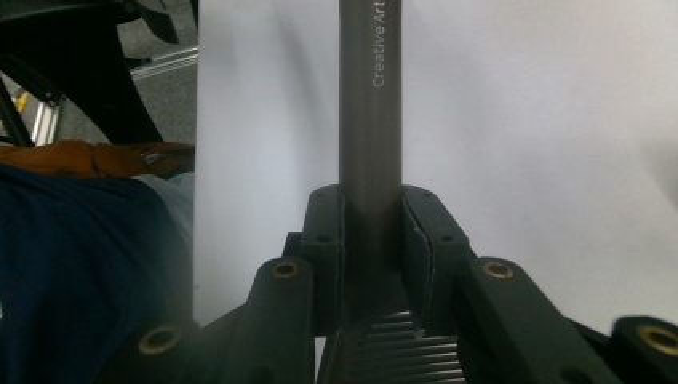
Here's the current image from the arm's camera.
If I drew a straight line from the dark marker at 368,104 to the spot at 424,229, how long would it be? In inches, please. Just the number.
1.2

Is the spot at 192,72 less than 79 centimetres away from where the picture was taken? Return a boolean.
False

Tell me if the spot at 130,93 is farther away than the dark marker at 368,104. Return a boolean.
True

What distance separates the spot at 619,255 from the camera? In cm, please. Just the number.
18.3

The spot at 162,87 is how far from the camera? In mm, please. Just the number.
1265

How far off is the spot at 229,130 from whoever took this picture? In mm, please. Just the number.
253

